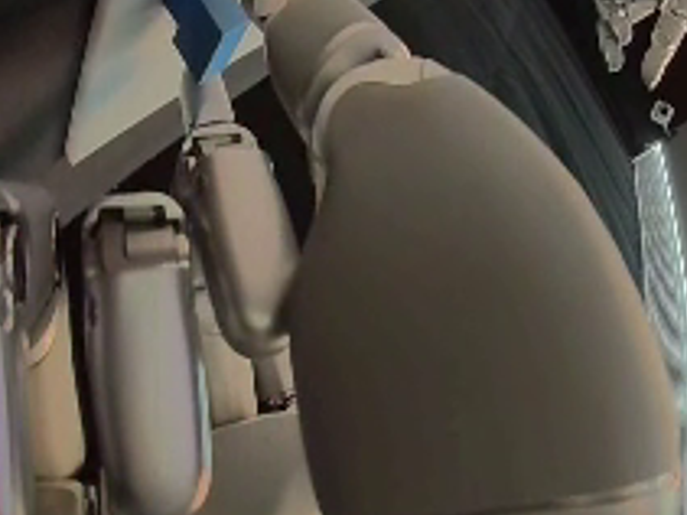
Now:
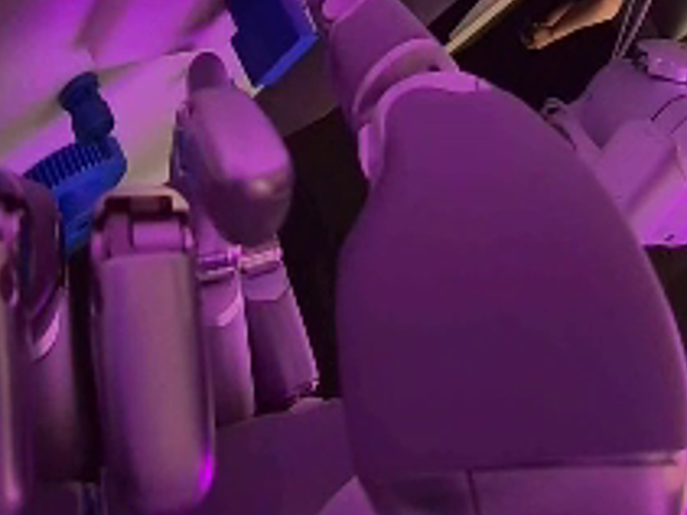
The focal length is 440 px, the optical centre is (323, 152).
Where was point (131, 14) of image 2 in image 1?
out of view
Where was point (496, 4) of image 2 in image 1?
out of view
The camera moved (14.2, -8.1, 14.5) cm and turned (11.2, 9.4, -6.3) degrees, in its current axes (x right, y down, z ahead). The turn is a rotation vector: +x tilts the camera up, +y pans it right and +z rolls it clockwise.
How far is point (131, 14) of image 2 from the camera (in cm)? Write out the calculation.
Match in image 1: out of view, so can't triangulate
Estimated depth ≈ 10.6 cm
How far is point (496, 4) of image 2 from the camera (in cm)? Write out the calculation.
Match in image 1: out of view, so can't triangulate
Estimated depth ≈ 147.5 cm
